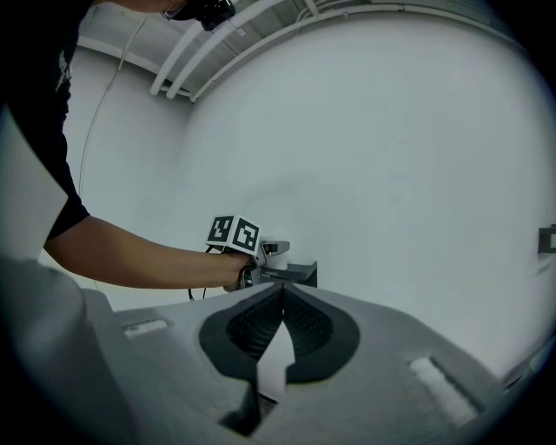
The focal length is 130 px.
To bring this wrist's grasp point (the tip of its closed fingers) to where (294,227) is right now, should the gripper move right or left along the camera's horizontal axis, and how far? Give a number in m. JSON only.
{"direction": "right", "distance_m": 0.055}

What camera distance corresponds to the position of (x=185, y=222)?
2.641 ft

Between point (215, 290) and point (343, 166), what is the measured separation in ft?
2.525

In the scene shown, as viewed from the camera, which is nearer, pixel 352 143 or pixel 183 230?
pixel 352 143

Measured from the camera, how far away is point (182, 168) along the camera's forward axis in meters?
0.918

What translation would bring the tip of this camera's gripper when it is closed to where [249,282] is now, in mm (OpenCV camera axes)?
(-58, 82, 160)

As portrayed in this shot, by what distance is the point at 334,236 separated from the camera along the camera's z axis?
0.349 m

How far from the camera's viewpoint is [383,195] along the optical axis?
288 mm

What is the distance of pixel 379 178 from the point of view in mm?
293

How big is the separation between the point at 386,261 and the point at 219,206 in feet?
2.230

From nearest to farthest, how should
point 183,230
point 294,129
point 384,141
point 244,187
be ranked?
point 384,141 → point 294,129 → point 244,187 → point 183,230

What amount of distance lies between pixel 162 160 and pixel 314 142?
1328 millimetres

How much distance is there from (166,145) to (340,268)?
1.620 m

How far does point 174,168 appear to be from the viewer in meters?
1.000

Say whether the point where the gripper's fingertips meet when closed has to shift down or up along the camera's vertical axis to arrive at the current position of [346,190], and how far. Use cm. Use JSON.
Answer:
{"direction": "up", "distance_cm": 13.4}

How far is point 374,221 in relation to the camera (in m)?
0.298

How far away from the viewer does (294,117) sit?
1.393ft

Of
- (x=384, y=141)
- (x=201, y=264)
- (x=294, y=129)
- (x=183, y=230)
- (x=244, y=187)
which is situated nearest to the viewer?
(x=201, y=264)

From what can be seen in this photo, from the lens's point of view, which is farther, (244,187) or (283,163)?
(244,187)

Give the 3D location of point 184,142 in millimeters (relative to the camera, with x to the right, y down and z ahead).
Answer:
(-905, -733, 980)

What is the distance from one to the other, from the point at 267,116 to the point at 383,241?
2.104 feet

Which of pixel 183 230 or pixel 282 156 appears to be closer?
pixel 282 156

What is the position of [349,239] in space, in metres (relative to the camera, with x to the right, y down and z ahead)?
(0.190, 0.053, 0.329)

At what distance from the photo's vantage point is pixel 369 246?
0.302 metres

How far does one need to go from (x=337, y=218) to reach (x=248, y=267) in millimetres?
265

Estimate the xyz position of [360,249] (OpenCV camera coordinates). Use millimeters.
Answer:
(217, 80, 313)

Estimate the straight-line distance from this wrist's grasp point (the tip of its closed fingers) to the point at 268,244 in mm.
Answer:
203
